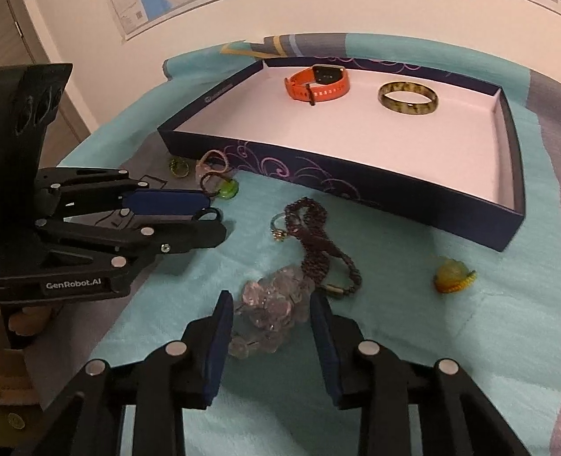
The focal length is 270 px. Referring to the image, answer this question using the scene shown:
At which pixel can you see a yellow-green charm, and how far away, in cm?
(454, 277), 10.9 cm

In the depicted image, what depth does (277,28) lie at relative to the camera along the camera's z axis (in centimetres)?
35.6

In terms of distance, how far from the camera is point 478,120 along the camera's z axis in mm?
194

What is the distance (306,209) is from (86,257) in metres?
0.126

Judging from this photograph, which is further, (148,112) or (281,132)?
(148,112)

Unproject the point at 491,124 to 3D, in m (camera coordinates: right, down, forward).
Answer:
(0.203, -0.099, 0.187)

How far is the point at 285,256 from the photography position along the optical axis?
151 millimetres

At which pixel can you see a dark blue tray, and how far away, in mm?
(356, 186), 154 mm

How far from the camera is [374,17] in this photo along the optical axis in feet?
0.885

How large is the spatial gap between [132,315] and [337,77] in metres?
0.295

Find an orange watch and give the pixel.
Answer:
(318, 85)

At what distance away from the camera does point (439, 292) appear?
0.381 feet

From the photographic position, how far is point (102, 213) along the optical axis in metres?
0.225

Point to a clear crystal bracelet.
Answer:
(272,311)

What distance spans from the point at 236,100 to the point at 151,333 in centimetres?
26.6

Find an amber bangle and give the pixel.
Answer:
[408, 98]

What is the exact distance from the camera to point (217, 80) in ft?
1.279

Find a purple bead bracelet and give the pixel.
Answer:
(316,244)

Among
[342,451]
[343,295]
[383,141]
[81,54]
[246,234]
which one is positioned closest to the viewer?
[342,451]

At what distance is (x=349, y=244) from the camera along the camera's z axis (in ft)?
0.483

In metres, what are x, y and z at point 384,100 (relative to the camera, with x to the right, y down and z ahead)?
(0.099, -0.121, 0.225)

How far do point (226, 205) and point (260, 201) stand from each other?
2.6 centimetres

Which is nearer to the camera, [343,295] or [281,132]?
[343,295]
